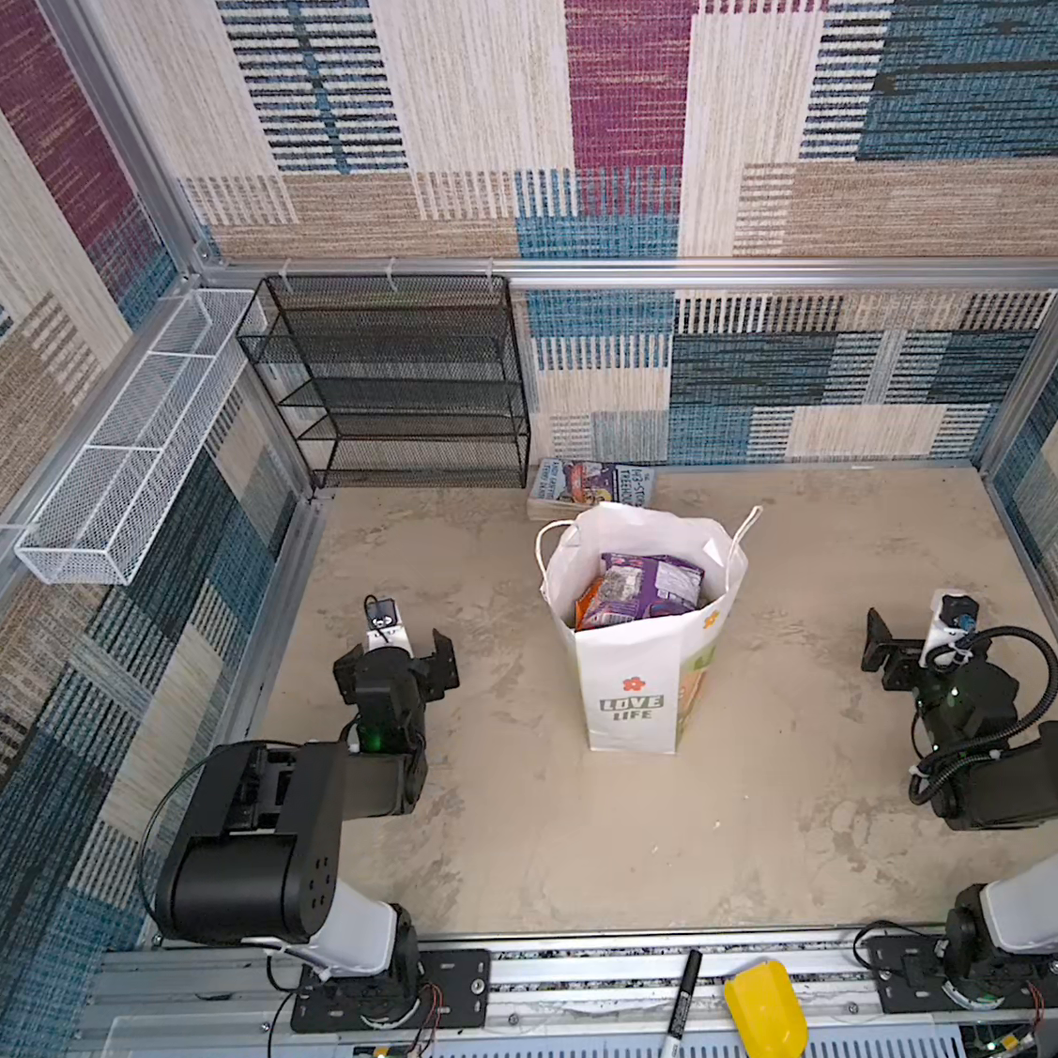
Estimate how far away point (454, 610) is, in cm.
105.6
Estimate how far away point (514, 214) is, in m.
0.928
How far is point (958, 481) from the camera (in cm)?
124.8
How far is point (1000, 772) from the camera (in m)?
0.650
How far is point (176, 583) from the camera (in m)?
0.906
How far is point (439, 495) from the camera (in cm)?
121.3
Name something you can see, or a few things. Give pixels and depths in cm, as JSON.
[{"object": "white wire mesh basket", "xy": [92, 524], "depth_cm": 70.9}, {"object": "black wire shelf rack", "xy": [346, 356], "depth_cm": 108.1}]
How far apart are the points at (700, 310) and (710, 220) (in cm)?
14.2
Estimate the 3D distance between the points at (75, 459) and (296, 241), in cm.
41.0
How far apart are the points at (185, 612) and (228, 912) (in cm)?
60.3
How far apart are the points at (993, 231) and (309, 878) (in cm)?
107.9
